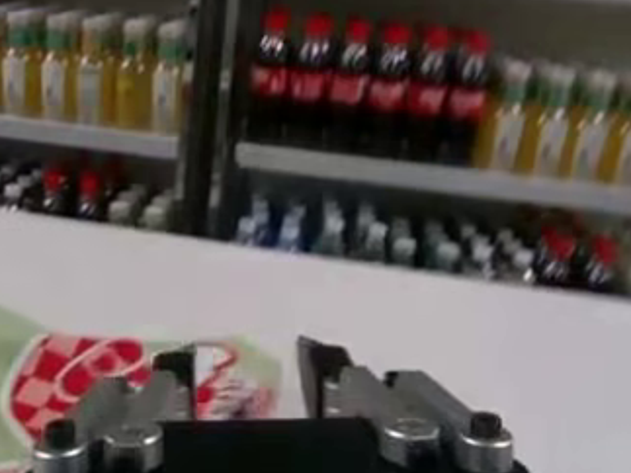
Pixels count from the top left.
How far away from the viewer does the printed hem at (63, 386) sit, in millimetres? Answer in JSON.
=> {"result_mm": 278}
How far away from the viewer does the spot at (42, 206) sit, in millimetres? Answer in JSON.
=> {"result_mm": 1221}
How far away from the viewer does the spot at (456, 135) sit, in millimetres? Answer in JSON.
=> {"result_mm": 1199}
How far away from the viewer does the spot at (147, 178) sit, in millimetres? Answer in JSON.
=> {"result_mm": 1379}
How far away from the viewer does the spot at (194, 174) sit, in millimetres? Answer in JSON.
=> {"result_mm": 1100}
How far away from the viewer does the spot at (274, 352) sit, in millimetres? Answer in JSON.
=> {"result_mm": 340}
